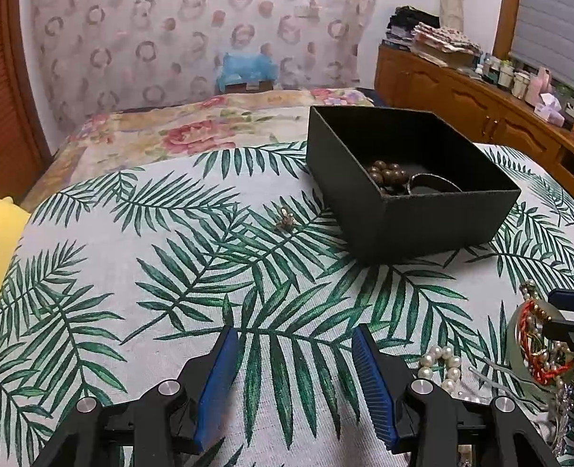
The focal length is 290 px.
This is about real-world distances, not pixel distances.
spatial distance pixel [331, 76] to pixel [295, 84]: 27cm
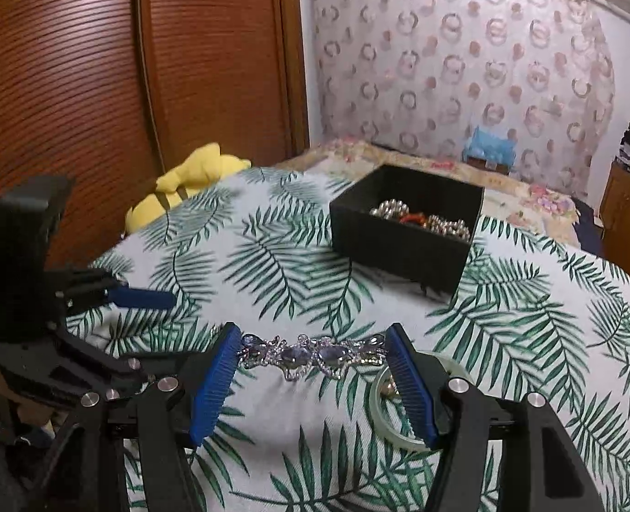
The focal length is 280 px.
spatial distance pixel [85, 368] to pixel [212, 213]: 30cm
